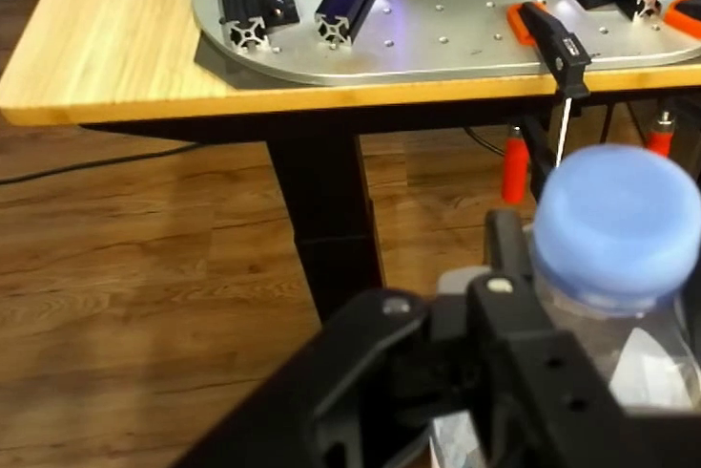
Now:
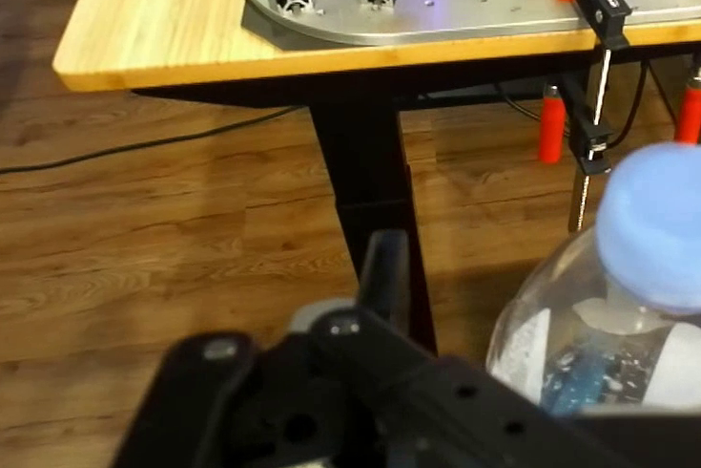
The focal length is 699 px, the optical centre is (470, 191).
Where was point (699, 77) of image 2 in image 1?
[663, 121]
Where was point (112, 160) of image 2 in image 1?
[75, 177]
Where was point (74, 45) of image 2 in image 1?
[17, 78]
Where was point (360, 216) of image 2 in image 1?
[315, 251]
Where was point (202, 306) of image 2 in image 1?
[163, 329]
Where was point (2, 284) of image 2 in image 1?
out of view
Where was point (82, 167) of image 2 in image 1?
[44, 183]
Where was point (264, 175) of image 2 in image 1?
[232, 195]
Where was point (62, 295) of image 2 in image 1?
[17, 316]
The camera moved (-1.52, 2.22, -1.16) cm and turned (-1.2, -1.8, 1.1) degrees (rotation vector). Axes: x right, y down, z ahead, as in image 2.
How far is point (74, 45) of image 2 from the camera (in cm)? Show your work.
Match in image 1: (17, 78)
Lens distortion: small
Corrected for the turn = (17, 78) rotated by (1.2, 1.8, -1.1) degrees = (44, 74)
Disparity in x = 44 - 74 = -30 px
Pixels from centre = 44 - 470 = -426 px
Depth = (focal length × move right - pixels from centre × move ahead) / disparity = (699 × (-1.52) - (-426) × (-1.16)) / (-30) = (-1062.48 - 494.16) / (-30) = -1556.64 / (-30) = 51.9 cm
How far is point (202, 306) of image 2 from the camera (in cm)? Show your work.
Match in image 1: (163, 329)
Lens distortion: small
Corrected for the turn = (163, 329) rotated by (1.2, 1.8, -1.1) degrees = (192, 318)
Disparity in y = 318 - 306 = 12 px
Pixels from centre = 318 - 191 = 127 px
Depth = (focal length × move down - pixels from centre × move ahead) / disparity = (699 × 2.22 - 127 × (-1.16)) / 12 = (1551.78 - (-147.32)) / 12 = 1699.1 / 12 = 141.6 cm
